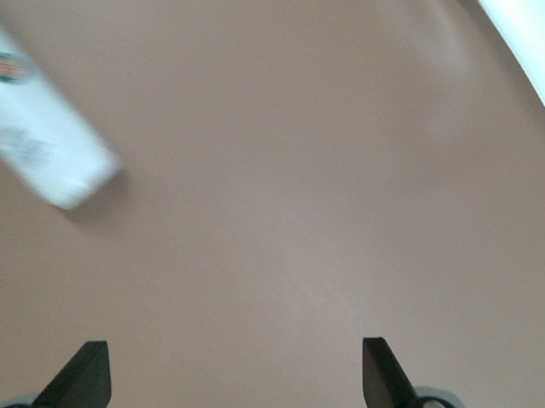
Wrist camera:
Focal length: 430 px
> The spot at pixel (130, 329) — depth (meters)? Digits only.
0.459
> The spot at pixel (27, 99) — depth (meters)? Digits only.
0.382
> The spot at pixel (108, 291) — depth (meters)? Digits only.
0.450
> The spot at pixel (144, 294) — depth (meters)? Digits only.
0.459
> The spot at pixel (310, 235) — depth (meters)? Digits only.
0.496
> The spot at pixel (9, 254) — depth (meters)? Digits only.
0.422
